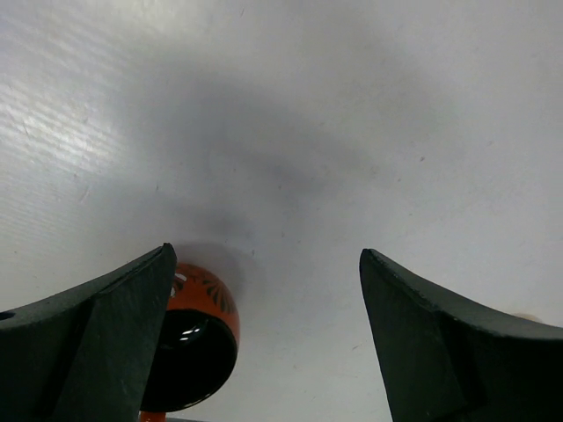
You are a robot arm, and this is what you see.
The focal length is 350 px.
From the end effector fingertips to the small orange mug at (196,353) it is 11.8 cm.
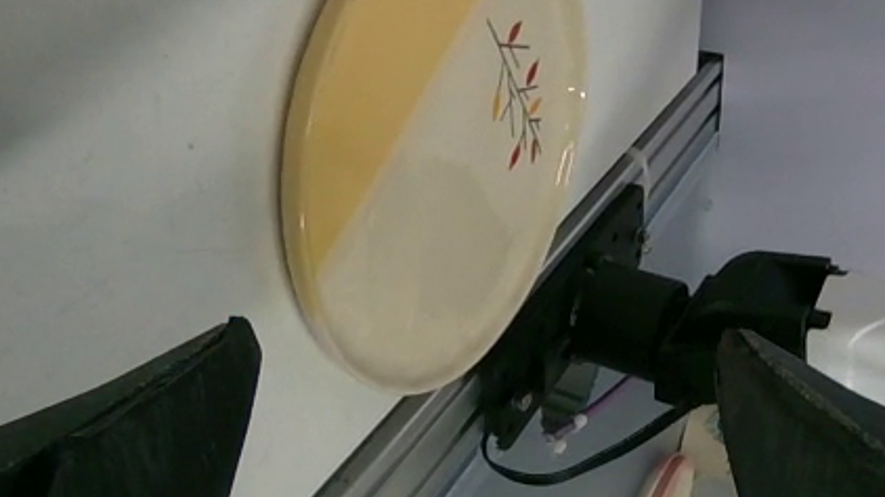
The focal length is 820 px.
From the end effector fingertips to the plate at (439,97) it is 18.9 cm.
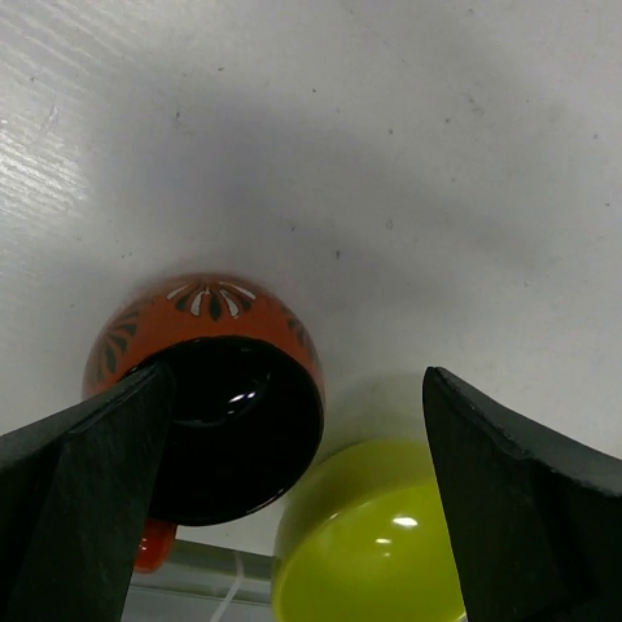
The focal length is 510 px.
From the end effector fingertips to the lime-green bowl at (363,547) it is 15.6 cm.
